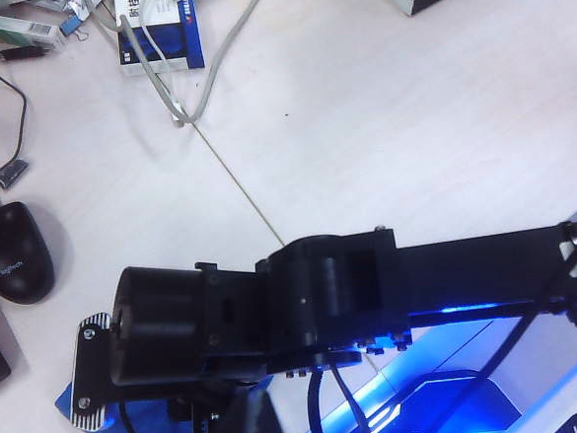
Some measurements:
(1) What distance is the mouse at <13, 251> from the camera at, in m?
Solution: Roughly 0.440 m.
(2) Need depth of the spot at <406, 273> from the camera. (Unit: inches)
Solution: Roughly 8.3 in.
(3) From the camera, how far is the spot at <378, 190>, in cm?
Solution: Roughly 50.9 cm.
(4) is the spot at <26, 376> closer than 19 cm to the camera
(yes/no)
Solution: No.
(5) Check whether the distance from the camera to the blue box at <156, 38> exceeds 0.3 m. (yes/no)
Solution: Yes.
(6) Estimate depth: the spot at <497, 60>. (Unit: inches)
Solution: Roughly 22.9 in.
